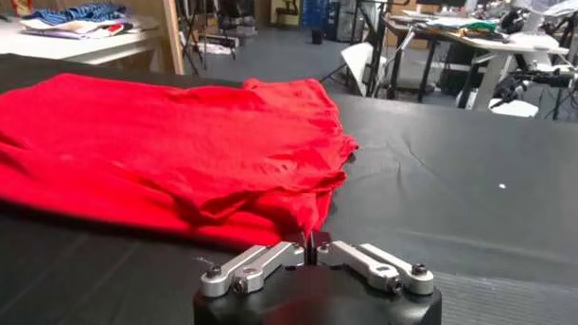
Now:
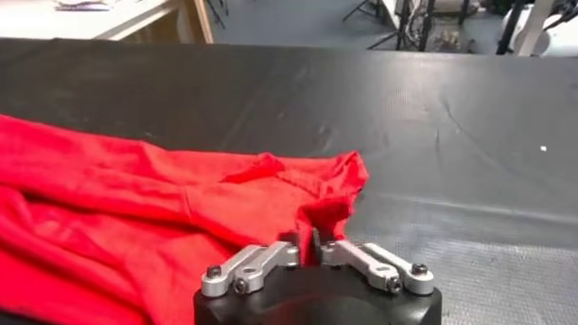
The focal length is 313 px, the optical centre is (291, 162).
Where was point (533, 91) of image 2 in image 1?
[488, 138]
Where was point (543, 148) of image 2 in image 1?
[502, 186]
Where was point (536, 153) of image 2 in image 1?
[496, 191]
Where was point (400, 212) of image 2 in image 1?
[359, 238]
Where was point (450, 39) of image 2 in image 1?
hidden
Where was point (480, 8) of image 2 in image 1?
[436, 88]
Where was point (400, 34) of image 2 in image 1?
hidden
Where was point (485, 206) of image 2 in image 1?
[450, 236]
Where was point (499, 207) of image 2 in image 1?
[464, 238]
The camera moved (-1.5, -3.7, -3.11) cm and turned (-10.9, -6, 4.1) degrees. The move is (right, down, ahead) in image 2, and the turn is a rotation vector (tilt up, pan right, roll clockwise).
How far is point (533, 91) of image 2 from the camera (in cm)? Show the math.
Match in image 1: (488, 138)
Lens distortion: small
With the camera's turn undone = (488, 138) rotated by (10.9, 6, -4.1) degrees = (542, 55)
Parallax in y = 55 - 91 = -36 px
Pixels from centre = 55 - 162 = -107 px
Depth = (focal length × move down - pixels from centre × move ahead) / parallax = (313 × (-3.7) - (-107) × (-3.11)) / (-36) = (-1158.1 - 332.77) / (-36) = -1490.87 / (-36) = 41.4 cm
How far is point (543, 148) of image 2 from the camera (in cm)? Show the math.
Match in image 1: (502, 186)
Lens distortion: small
With the camera's turn undone = (502, 186) rotated by (10.9, 6, -4.1) degrees = (555, 108)
Parallax in y = 108 - 148 = -40 px
Pixels from centre = 108 - 162 = -54 px
Depth = (focal length × move down - pixels from centre × move ahead) / parallax = (313 × (-3.7) - (-54) × (-3.11)) / (-40) = (-1158.1 - 167.94) / (-40) = -1326.04 / (-40) = 33.2 cm
